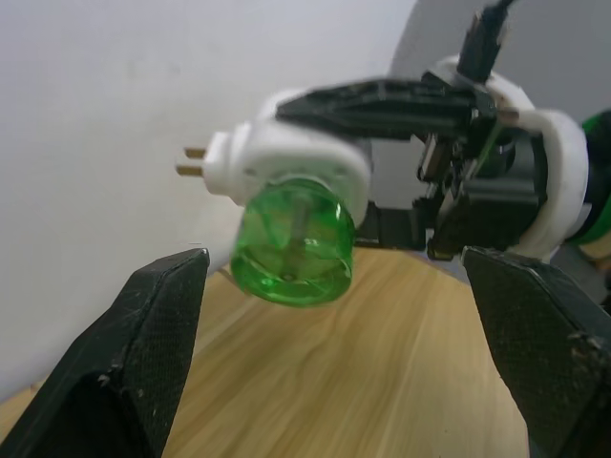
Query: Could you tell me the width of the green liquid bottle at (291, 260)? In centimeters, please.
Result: Somewhere near 4.1 cm.
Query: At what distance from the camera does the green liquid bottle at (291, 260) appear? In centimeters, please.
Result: About 13.3 cm from the camera.
